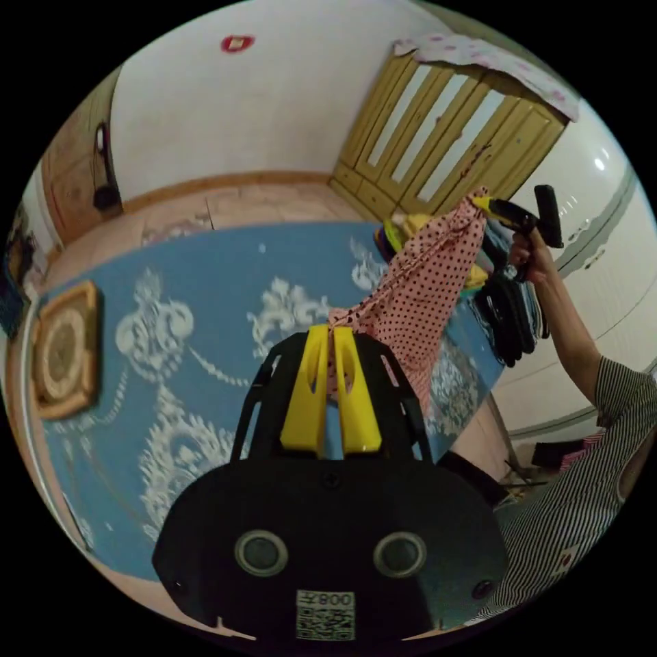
Which one is deeper in the image, the point at (x=289, y=180) or the point at (x=315, y=300)?
(a) the point at (x=315, y=300)
(b) the point at (x=289, y=180)
Answer:
b
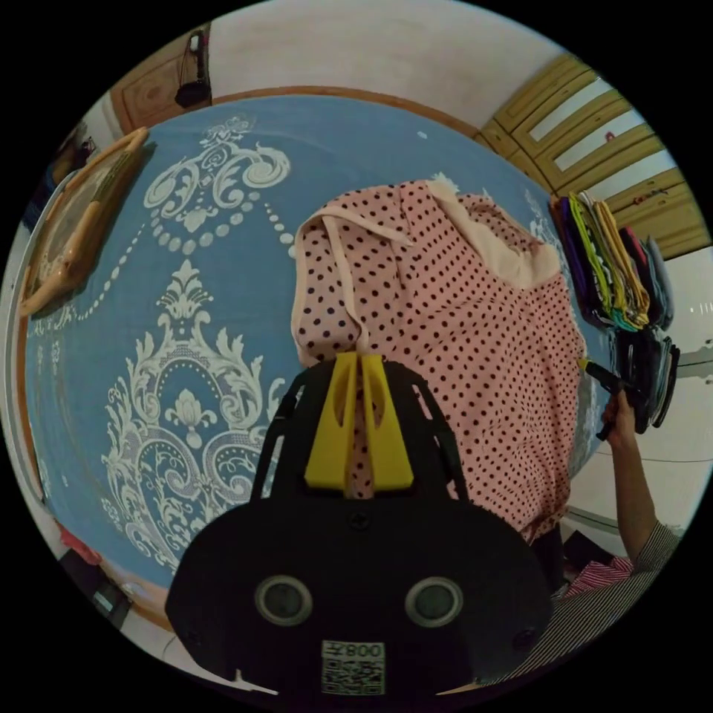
Which one is deeper in the image, the point at (x=203, y=267) or the point at (x=489, y=219)?
(a) the point at (x=489, y=219)
(b) the point at (x=203, y=267)
Answer:
a
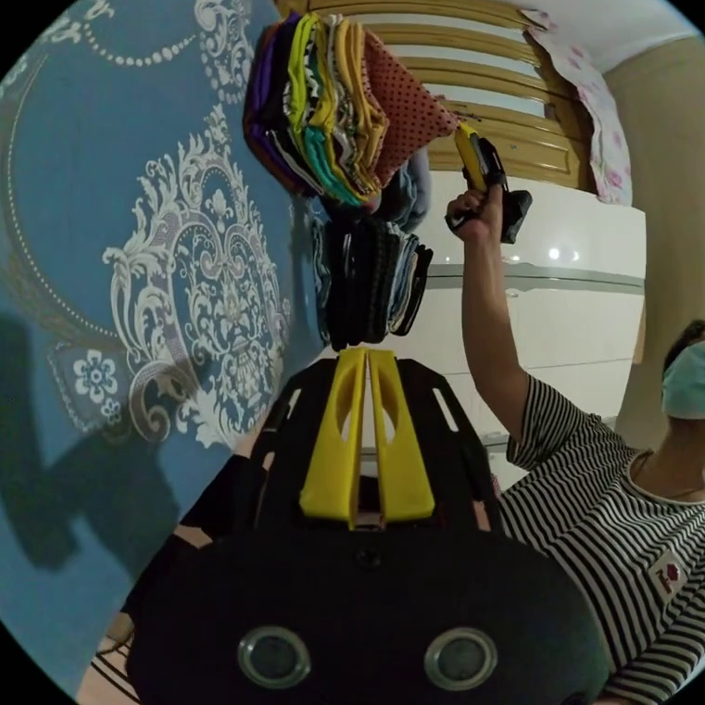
Which one is deeper in the image, the point at (x=450, y=346) or the point at (x=239, y=427)?
(a) the point at (x=450, y=346)
(b) the point at (x=239, y=427)
Answer:
a
